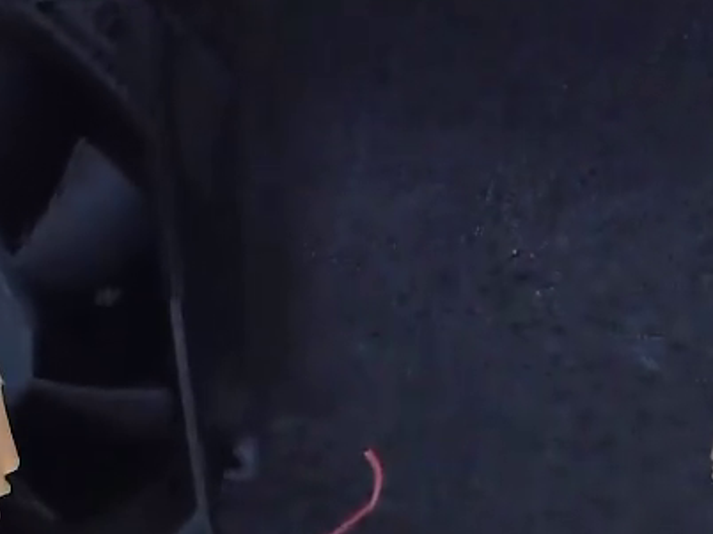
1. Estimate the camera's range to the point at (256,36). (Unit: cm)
13.9
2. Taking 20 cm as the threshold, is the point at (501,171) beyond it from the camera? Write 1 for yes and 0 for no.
0
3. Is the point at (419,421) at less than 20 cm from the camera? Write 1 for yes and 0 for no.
1
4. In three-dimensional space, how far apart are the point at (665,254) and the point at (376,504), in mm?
69
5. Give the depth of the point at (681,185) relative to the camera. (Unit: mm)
139
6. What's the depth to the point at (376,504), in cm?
17.2
